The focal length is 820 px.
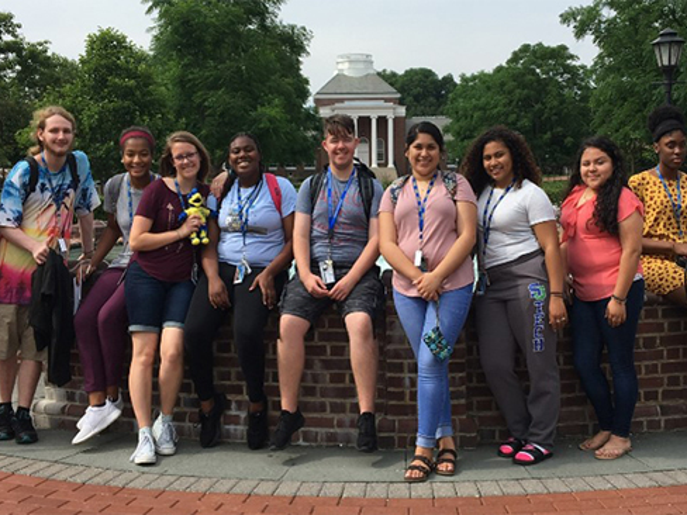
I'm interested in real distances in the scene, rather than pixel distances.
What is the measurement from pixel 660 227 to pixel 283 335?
251 cm

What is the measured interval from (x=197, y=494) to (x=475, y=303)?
1.99 meters

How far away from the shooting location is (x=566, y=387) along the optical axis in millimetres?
5365

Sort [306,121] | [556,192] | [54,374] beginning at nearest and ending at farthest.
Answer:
[54,374] → [556,192] → [306,121]

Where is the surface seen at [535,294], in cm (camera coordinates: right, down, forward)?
(112, 22, 486)

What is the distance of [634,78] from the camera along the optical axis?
38876 mm

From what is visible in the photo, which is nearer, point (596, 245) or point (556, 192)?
point (596, 245)

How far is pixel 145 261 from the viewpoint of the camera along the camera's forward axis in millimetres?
5179

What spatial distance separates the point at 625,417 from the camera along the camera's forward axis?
16.5 ft

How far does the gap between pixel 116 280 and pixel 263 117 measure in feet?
107

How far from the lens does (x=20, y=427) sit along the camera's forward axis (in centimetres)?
548

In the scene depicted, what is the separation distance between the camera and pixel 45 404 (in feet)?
19.1

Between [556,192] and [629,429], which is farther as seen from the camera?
[556,192]

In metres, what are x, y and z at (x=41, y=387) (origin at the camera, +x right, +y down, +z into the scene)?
(-2.48, 1.07, 6.69)

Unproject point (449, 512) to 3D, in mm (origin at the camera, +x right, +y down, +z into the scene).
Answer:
(530, 1276, 4129)

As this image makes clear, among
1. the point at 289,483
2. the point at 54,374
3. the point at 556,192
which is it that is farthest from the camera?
the point at 556,192

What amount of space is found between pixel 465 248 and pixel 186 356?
1943mm

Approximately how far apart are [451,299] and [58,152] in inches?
108

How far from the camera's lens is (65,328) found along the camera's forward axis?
5433 mm

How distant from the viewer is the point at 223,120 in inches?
1483

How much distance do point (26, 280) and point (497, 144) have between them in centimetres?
319

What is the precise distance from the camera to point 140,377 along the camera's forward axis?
16.8 ft

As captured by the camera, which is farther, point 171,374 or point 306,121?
point 306,121
